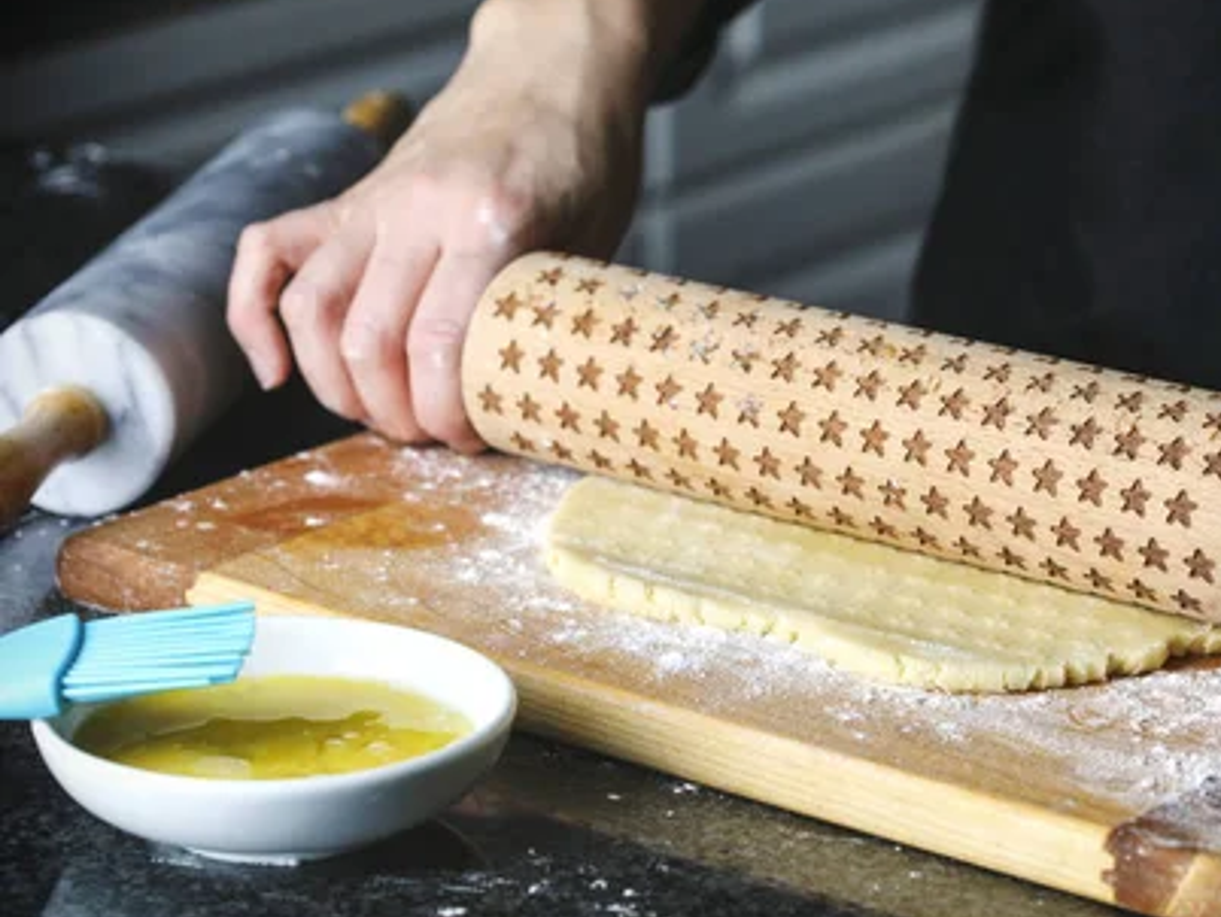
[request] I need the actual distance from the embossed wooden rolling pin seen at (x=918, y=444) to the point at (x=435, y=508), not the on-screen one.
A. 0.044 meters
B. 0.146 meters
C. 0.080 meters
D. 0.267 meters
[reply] B. 0.146 meters
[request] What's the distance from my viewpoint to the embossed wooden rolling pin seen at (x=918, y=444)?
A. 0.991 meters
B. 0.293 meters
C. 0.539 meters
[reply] A. 0.991 meters
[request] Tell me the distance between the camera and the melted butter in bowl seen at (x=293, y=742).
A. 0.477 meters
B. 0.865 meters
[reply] B. 0.865 meters
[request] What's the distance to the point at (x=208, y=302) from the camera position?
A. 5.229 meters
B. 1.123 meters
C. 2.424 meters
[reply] B. 1.123 meters
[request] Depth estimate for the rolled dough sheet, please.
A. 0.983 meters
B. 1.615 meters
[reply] A. 0.983 meters
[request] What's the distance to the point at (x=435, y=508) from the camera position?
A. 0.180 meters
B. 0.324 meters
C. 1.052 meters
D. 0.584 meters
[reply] C. 1.052 meters
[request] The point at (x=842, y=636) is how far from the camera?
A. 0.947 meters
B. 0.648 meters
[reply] A. 0.947 meters
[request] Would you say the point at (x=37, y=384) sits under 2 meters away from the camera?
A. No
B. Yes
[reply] B. Yes
